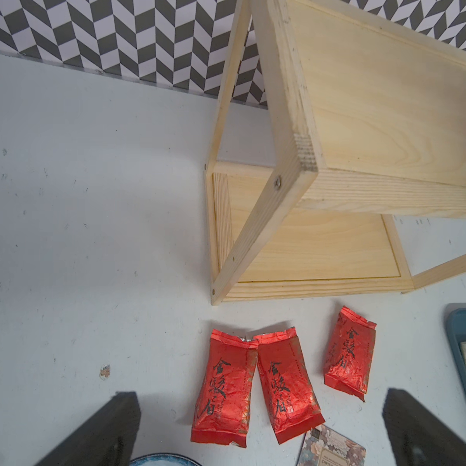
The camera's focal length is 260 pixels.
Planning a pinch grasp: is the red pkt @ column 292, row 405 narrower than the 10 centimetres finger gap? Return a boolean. true
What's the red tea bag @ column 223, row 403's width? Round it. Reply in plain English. Something like 5 centimetres.
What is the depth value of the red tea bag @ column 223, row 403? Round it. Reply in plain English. Estimated at 26 centimetres.
